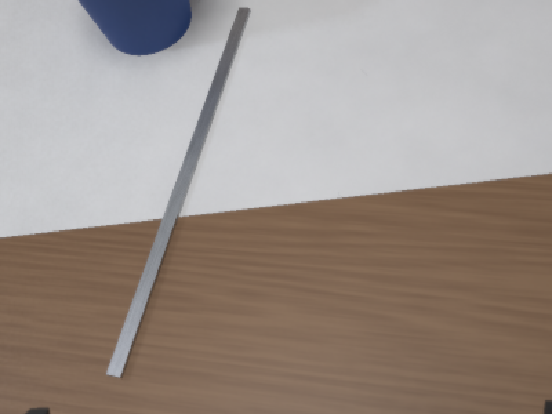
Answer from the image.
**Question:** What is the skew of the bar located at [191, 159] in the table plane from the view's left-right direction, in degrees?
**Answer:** 76

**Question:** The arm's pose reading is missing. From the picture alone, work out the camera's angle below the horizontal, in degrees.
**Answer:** 60

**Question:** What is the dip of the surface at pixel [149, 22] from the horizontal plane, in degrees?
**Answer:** 82

